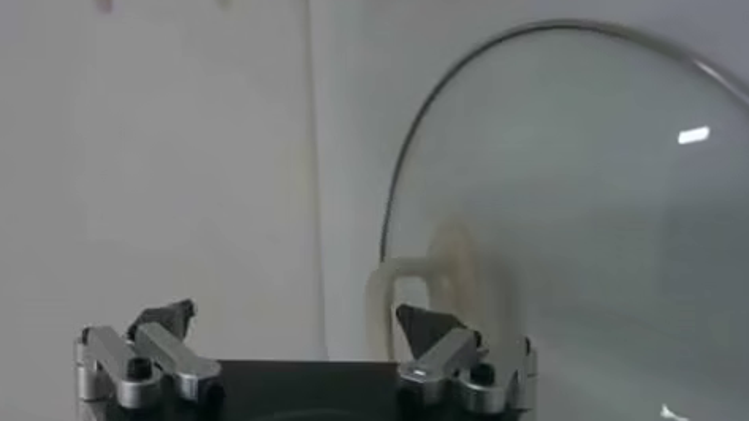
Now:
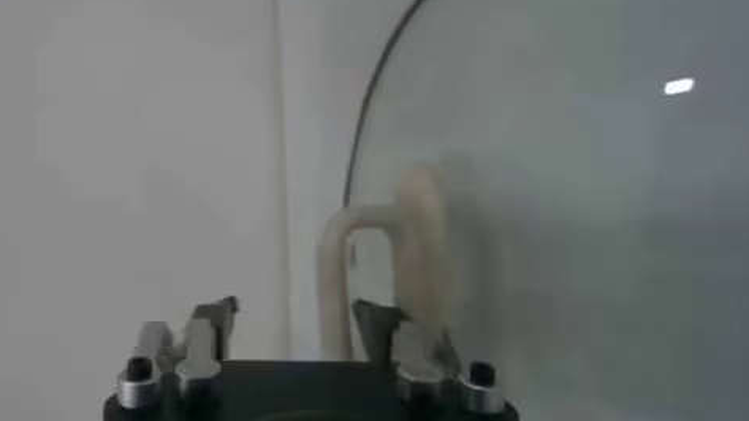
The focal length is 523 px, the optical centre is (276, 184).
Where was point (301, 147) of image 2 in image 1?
[337, 206]
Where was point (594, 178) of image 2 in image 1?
[598, 244]
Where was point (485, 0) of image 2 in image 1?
[498, 90]
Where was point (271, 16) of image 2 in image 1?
[304, 85]
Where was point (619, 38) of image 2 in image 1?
[609, 131]
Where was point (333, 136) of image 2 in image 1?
[367, 198]
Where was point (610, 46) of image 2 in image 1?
[602, 136]
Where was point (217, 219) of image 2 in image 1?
[259, 273]
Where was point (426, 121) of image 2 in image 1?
[452, 188]
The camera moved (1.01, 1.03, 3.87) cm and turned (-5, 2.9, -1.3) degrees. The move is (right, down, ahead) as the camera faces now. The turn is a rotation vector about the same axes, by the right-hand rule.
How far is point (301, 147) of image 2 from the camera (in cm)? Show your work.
Match in image 1: (337, 206)
Lens distortion: small
With the camera's turn undone = (337, 206) rotated by (5, -2.9, 1.3) degrees = (310, 161)
Parallax in y = 161 - 147 = 14 px
Pixels from centre = 161 - 184 = -23 px
Depth = (focal length * move down - pixels from centre * move ahead) / parallax = (523 * 1.03 - (-23) * 3.87) / 14 = (538.69 - (-89.01)) / 14 = 627.7 / 14 = 44.8 cm
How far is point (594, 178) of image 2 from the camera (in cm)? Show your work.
Match in image 1: (598, 244)
Lens distortion: small
With the camera's turn undone = (598, 244) rotated by (5, -2.9, 1.3) degrees = (560, 204)
Parallax in x = 560 - 594 = -34 px
Pixels from centre = 560 - 276 = 284 px
Depth = (focal length * move right - pixels from centre * move ahead) / parallax = (523 * 1.01 - 284 * 3.87) / (-34) = (528.23 - 1099.08) / (-34) = -570.85 / (-34) = 16.8 cm
